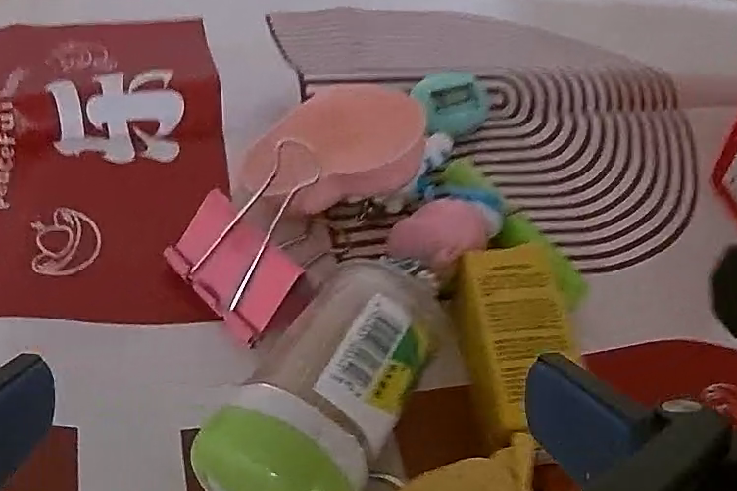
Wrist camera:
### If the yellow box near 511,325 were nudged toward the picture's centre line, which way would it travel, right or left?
Left.

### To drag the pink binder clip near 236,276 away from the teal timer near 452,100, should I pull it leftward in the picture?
Yes.

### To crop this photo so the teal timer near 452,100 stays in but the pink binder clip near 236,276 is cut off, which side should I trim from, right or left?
Left.

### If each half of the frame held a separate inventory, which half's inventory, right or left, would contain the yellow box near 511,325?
Right.

